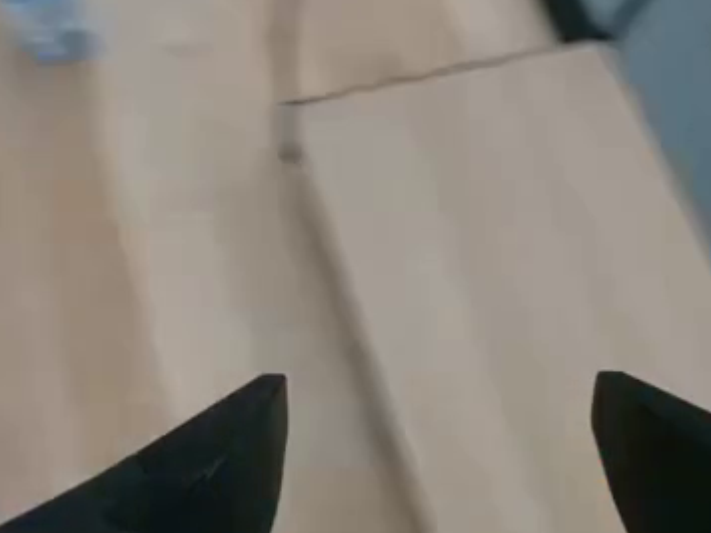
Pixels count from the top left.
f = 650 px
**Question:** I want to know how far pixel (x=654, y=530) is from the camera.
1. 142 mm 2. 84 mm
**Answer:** 2. 84 mm

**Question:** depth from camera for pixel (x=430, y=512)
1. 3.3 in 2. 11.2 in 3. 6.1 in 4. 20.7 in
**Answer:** 2. 11.2 in

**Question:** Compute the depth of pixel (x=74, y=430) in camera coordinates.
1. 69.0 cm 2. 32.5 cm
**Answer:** 2. 32.5 cm

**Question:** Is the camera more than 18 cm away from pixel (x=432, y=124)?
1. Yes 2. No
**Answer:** 1. Yes

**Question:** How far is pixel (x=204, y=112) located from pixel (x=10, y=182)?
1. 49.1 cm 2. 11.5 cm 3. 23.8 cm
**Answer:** 2. 11.5 cm

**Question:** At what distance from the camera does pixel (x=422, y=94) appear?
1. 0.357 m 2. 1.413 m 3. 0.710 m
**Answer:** 1. 0.357 m

